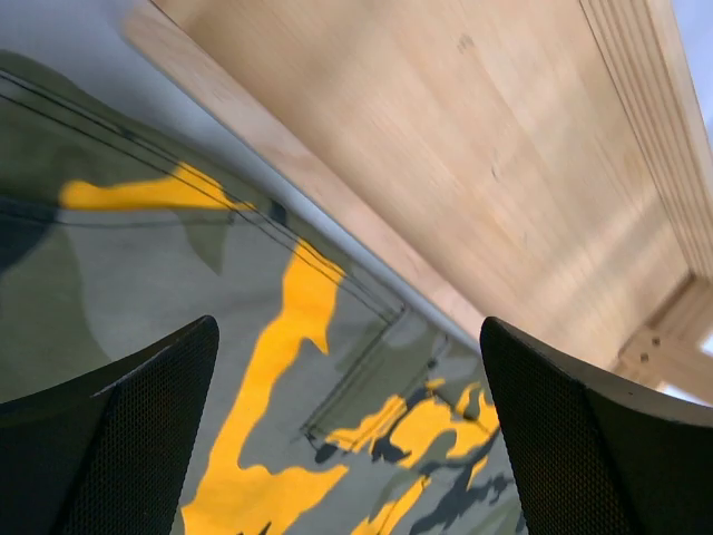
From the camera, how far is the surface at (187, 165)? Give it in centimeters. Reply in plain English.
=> Roughly 20.8 cm.
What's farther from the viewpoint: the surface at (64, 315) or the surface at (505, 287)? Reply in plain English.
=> Farther: the surface at (505, 287)
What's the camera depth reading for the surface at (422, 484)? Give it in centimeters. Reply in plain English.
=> 42.4 cm.
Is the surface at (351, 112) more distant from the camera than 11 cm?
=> yes
